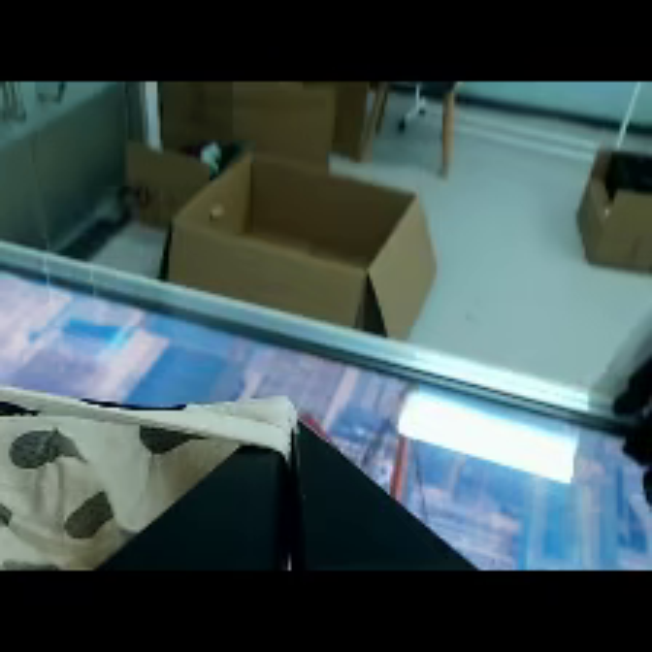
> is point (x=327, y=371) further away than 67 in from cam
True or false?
false
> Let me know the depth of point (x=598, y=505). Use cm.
around 98.8 cm
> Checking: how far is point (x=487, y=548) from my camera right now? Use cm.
around 91.5 cm
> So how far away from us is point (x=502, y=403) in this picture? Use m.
around 1.165 m
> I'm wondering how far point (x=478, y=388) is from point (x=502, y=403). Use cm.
around 4.6 cm
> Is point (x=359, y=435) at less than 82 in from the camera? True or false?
true
